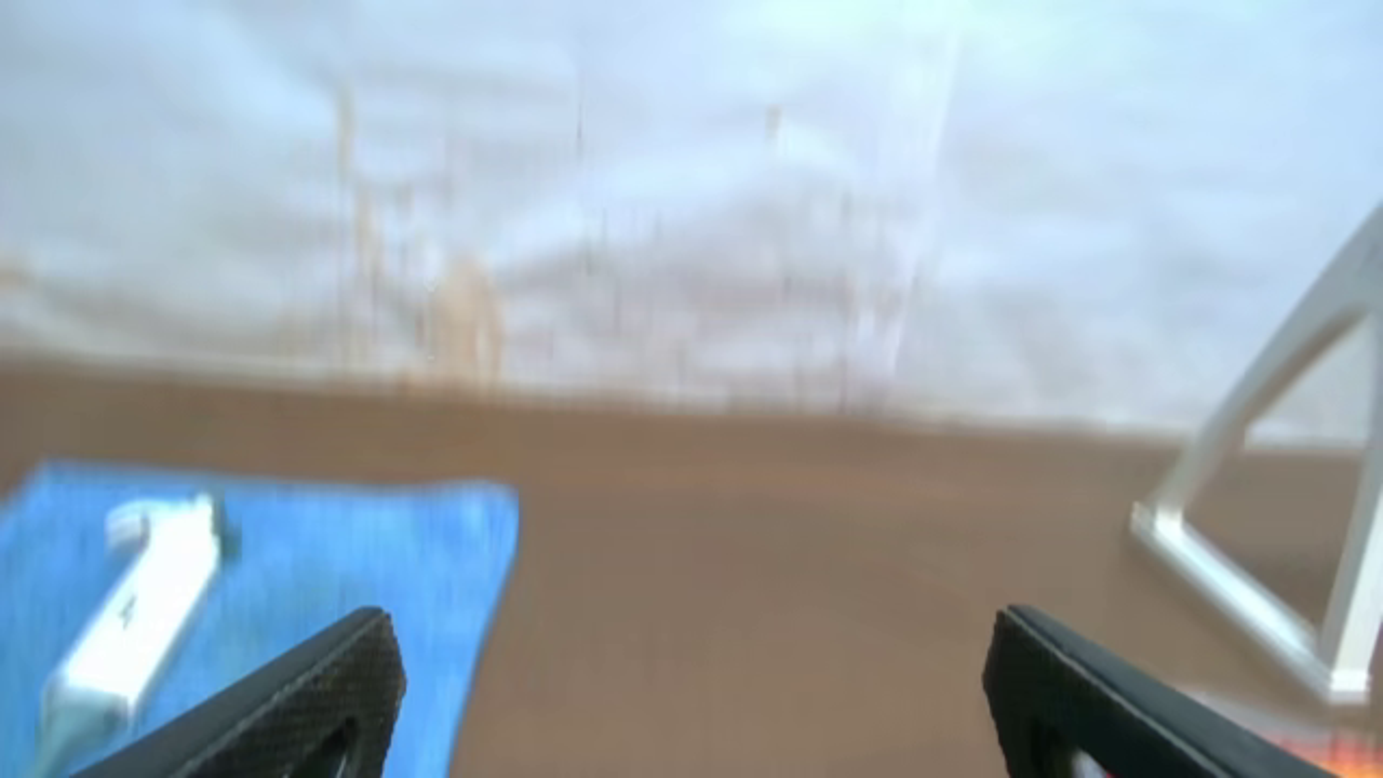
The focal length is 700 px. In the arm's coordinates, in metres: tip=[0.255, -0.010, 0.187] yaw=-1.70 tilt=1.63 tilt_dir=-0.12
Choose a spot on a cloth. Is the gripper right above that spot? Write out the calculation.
Cloth: pixel (348, 547)
Spot straight below the gripper: below the image
Offset right in the image: about -0.185 m
Offset up in the image: about 0.251 m
Image right, in the arm's axes = (cos(yaw), sin(yaw)) = (cos(-1.70), sin(-1.70)) = (-0.129, -0.992)
Image up, in the arm's axes = (-sin(yaw), cos(yaw)) = (0.992, -0.129)
Move = offset right * image right + offset up * image up = -0.185 * (-0.129, -0.992) + 0.251 * (0.992, -0.129) = (0.273, 0.151) m
New position = tip + move = (0.255, -0.010) + (0.273, 0.151) = (0.528, 0.141) m
Distance to move = sqrt(0.273^2 + 0.151^2) = 0.312 m
Lined up (within 0.02 m)? 0.312 >= 0.02, so no
